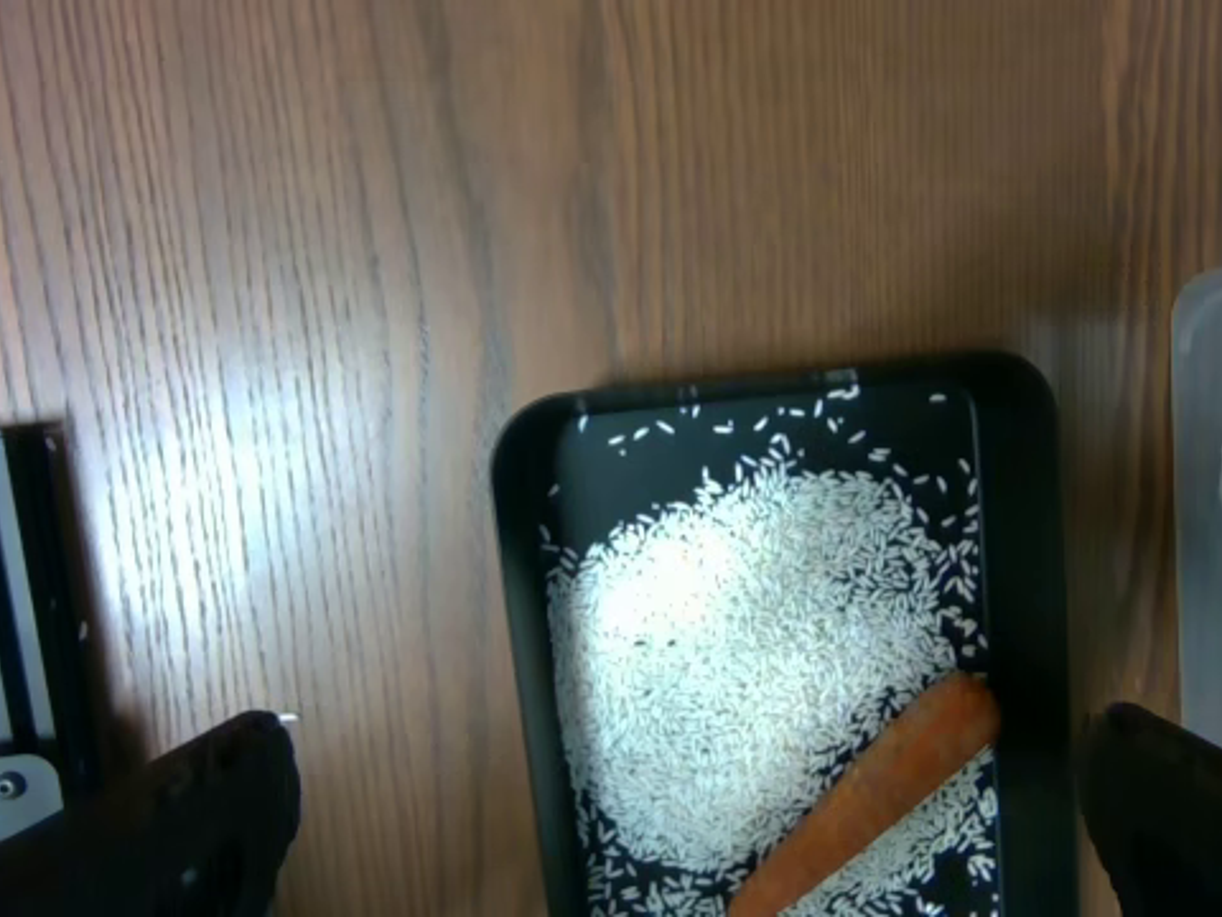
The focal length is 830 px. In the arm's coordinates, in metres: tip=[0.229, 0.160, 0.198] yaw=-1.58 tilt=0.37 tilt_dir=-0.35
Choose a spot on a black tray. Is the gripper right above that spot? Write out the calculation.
Black tray: pixel (994, 411)
Going straight down, the gripper lands at: (603, 494)
Gap right in the picture: about 0.143 m
Gap up in the picture: about 0.030 m
Picture right, in the arm's axes = (cos(yaw), sin(yaw)) = (cos(-1.58), sin(-1.58)) = (-0.009, -1.000)
Picture up, in the arm's axes = (-sin(yaw), cos(yaw)) = (1.000, -0.009)
Move = gap right * picture right + gap up * picture up = 0.143 * (-0.009, -1.000) + 0.030 * (1.000, -0.009) = (0.029, -0.143) m
New position = tip + move = (0.229, 0.160) + (0.029, -0.143) = (0.258, 0.017) m
Length of the move = sqrt(0.029^2 + (-0.143)^2) = 0.146 m
Lined up (within 0.02 m)? 0.146 >= 0.02, so no
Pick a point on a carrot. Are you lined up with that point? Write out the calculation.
Carrot: pixel (943, 727)
Going straight down, the gripper lands at: (603, 494)
Gap right in the picture: about 0.123 m
Gap up in the picture: about -0.084 m
Picture right, in the arm's axes = (cos(yaw), sin(yaw)) = (cos(-1.58), sin(-1.58)) = (-0.009, -1.000)
Picture up, in the arm's axes = (-sin(yaw), cos(yaw)) = (1.000, -0.009)
Move = gap right * picture right + gap up * picture up = 0.123 * (-0.009, -1.000) + (-0.084) * (1.000, -0.009) = (-0.085, -0.122) m
New position = tip + move = (0.229, 0.160) + (-0.085, -0.122) = (0.144, 0.038) m
Length of the move = sqrt((-0.085)^2 + (-0.122)^2) = 0.149 m
Lined up (within 0.02 m)? 0.149 >= 0.02, so no
